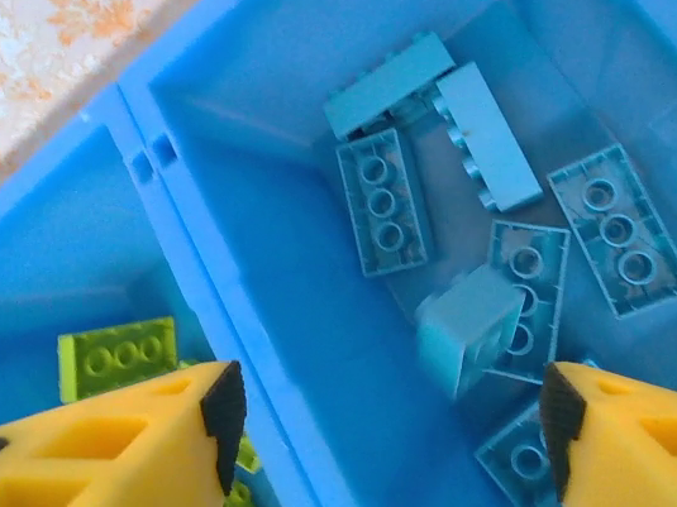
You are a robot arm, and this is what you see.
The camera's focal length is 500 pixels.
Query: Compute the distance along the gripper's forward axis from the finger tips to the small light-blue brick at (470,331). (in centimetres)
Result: 7.9 cm ahead.
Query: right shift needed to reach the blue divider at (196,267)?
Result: no
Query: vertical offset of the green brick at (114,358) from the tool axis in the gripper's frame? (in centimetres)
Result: The gripper's vertical error to the green brick at (114,358), expressed in its own frame, is 11.1 cm down.
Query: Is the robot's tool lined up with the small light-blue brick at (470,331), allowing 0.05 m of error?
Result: no
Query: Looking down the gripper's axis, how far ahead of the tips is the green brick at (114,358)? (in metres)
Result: Around 0.122 m to go.
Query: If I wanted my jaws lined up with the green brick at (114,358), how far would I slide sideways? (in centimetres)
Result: 14.3 cm left.
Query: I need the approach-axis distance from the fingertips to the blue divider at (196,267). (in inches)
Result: Around 2.5 in forward.
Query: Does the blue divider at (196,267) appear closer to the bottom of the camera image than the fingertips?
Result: No.
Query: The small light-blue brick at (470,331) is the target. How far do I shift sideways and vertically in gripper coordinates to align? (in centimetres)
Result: Move the gripper 3.0 cm right and 5.6 cm down.
